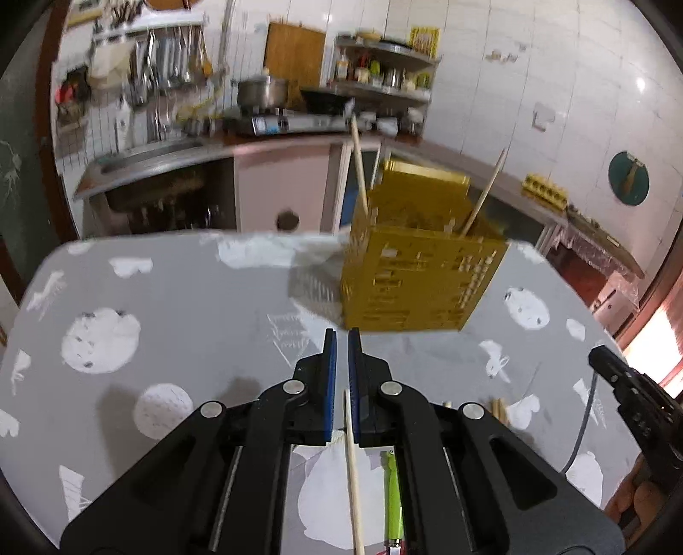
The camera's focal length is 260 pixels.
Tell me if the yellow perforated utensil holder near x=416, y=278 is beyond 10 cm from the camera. Yes
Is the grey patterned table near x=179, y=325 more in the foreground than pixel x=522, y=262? Yes
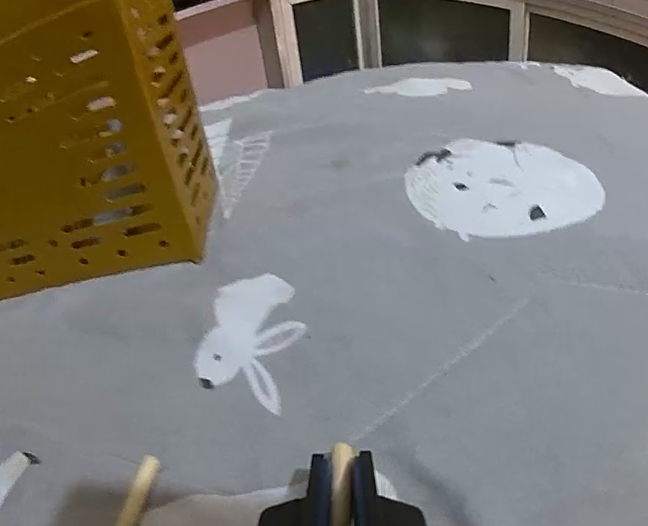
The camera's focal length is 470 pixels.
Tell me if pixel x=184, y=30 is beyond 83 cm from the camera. Yes
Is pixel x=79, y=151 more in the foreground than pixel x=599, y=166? Yes
